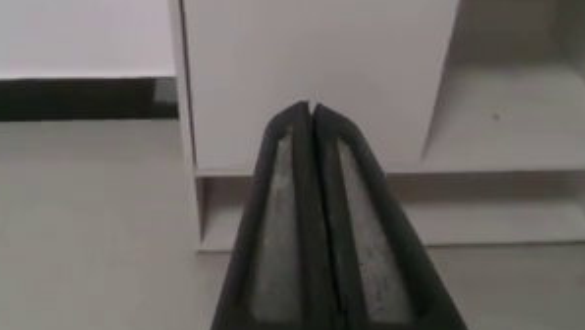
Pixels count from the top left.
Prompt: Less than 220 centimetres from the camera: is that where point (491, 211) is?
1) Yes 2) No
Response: 1

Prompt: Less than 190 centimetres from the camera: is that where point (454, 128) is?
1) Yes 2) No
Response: 1

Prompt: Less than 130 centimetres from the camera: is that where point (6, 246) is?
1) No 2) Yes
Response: 2

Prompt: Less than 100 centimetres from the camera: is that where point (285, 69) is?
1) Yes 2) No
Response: 1

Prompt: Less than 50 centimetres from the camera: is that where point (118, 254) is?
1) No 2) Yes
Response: 1

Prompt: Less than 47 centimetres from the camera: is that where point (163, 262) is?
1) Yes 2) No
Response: 2

